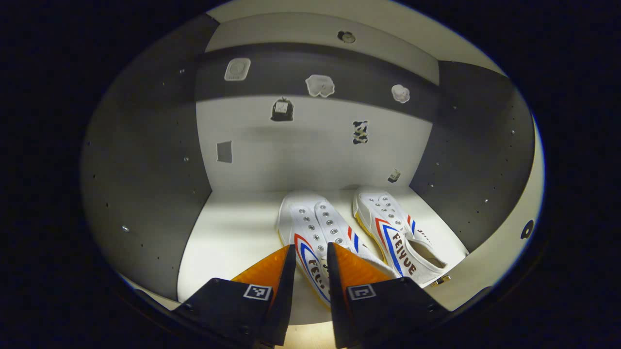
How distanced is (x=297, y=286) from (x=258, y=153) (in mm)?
244

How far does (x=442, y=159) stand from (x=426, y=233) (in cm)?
18.9

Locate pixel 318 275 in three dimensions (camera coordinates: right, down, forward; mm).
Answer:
(9, 115, 130)

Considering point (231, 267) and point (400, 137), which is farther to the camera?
point (400, 137)

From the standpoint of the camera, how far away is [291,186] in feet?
1.040

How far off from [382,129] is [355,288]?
296 millimetres

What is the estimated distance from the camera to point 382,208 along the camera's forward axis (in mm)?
229

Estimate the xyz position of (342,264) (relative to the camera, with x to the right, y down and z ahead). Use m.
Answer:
(0.024, 0.077, 0.099)

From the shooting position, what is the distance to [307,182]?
31.7 cm

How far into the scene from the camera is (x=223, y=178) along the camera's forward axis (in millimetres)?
279

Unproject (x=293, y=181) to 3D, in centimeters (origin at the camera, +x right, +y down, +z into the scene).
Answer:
(-3.4, 1.0, 31.0)

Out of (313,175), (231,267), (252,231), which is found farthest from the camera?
(313,175)

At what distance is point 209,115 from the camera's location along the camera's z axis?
0.204m

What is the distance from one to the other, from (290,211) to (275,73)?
247 mm

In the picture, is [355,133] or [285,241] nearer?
[285,241]

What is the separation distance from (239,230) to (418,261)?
252 millimetres

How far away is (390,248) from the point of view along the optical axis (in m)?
0.158

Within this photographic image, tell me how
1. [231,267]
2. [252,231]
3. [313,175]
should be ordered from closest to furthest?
1. [231,267]
2. [252,231]
3. [313,175]

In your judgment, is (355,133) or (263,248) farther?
(355,133)

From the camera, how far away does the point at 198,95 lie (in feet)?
0.575

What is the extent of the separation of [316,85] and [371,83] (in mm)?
102

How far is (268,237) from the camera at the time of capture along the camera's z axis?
209mm

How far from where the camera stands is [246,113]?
8.57 inches
